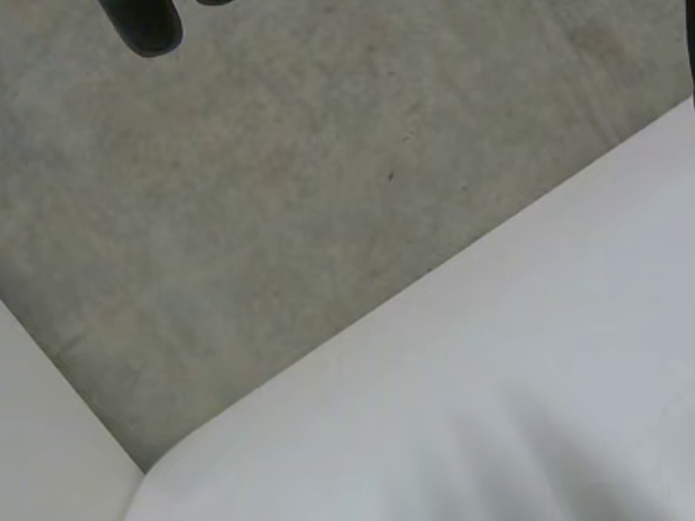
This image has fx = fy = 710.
Based on this photo, what's the distance between point 408,114 and point 507,453?
1) 62.4 cm
2) 41.0 cm
2)
Need depth of point 647,56 from the camera.
1) 66.3 cm
2) 143.4 cm
1)
Need depth of point 369,473 from the camera.
1) 66.9 cm
2) 23.7 cm
3) 39.8 cm
4) 112.4 cm
3)
